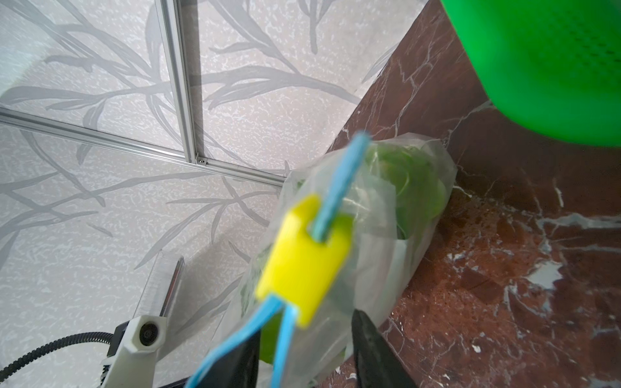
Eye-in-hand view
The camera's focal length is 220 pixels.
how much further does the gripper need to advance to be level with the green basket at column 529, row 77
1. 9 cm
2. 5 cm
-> 2.
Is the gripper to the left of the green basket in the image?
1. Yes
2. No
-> 1.
